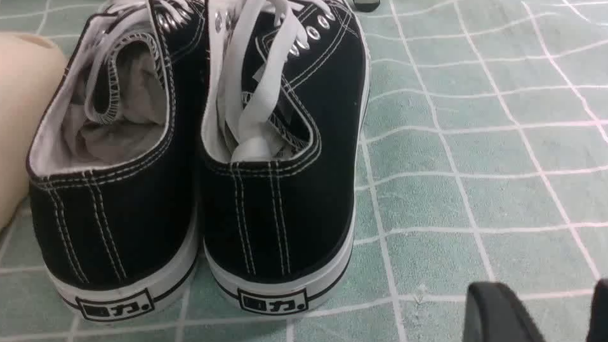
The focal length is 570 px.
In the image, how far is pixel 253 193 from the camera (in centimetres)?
20.9

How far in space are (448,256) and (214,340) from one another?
0.117 meters

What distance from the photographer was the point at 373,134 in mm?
355

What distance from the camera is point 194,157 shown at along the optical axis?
24.3cm

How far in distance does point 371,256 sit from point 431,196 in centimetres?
5.4

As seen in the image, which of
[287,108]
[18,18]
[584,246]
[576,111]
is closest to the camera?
[287,108]

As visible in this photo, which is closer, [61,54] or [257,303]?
[257,303]

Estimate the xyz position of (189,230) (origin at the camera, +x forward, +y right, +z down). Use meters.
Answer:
(0.254, -0.050, 0.026)

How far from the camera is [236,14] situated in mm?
240

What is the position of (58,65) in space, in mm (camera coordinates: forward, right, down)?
(351, -146, -63)

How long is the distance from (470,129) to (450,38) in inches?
4.36

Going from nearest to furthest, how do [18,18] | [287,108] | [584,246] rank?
[287,108], [584,246], [18,18]

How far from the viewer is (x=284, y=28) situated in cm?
22.8

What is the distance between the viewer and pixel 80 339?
26.0 cm

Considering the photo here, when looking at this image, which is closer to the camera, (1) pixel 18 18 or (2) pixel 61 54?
(2) pixel 61 54

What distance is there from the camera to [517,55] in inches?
16.13

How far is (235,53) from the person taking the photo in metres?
0.225

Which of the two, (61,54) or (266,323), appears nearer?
(266,323)

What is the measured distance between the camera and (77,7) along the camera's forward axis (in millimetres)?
510

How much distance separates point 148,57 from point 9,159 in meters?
0.101

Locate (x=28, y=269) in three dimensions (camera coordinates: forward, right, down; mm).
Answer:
(294, -139, 50)

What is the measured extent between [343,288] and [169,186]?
96 millimetres

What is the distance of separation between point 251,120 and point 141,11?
0.074 metres
